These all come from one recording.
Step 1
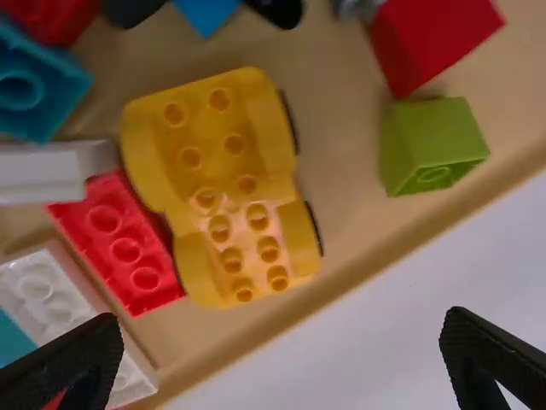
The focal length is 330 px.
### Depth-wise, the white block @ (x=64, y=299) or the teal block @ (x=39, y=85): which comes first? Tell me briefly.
Closer: the teal block

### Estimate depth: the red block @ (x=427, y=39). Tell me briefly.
It's 114 mm away.

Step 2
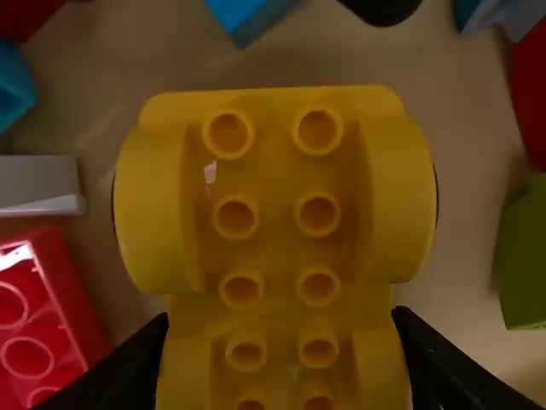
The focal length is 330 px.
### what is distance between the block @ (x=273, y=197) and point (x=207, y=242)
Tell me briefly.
Roughly 16 mm.

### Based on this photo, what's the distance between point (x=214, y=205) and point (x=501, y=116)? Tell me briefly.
Best guess: 74 mm.

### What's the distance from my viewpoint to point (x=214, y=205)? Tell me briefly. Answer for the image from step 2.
Around 62 mm.

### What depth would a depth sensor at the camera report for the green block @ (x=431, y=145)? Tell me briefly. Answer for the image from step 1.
About 132 mm.

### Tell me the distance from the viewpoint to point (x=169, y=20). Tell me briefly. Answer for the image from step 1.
Somewhere near 122 mm.

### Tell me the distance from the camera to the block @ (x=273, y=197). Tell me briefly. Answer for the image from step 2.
Close to 62 mm.

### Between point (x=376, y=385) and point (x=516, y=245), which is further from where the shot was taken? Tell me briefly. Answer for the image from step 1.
Point (x=376, y=385) is more distant.

